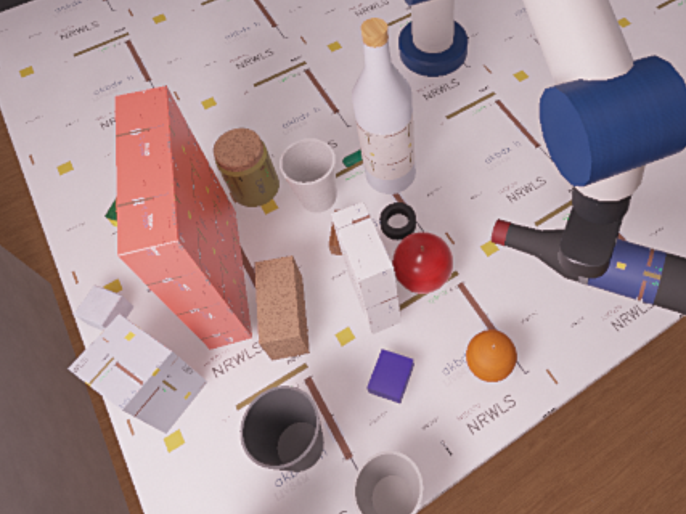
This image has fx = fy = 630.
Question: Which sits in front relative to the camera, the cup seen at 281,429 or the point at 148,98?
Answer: That would be the point at 148,98.

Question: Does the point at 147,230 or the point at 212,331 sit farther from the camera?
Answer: It would be the point at 212,331.

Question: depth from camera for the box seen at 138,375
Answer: Maybe 28.8 in.

